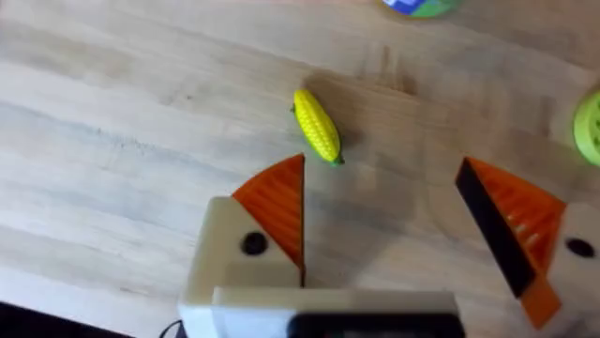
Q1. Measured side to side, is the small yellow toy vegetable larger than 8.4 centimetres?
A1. nope

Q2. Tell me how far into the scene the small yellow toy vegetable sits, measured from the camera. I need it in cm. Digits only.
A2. 37.1

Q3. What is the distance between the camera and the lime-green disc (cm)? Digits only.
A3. 40.4

